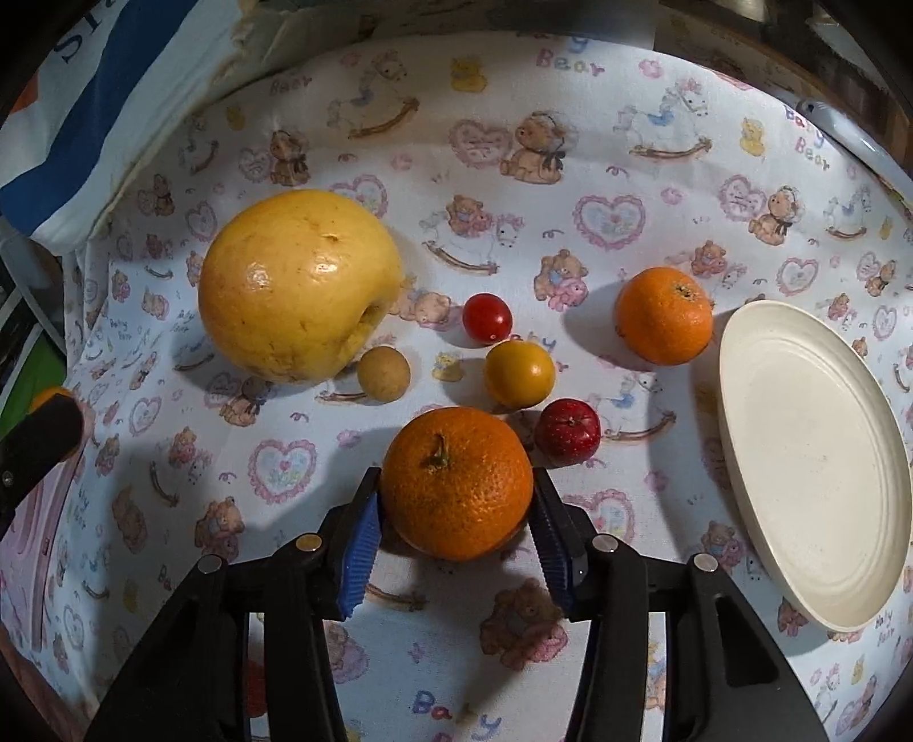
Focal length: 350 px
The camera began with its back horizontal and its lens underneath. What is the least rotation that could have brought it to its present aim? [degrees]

roughly 39°

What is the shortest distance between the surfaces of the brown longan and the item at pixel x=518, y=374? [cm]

roughly 3.2 centimetres

